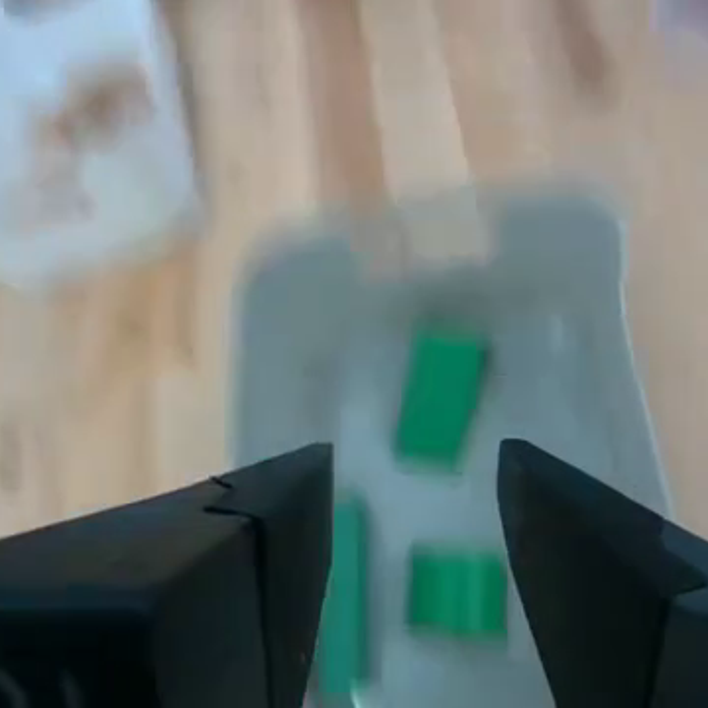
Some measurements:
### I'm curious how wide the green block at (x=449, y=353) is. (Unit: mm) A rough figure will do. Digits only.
30

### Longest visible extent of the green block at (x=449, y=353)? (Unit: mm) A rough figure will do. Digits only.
55

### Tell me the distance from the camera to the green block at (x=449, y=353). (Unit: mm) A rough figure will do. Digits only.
268

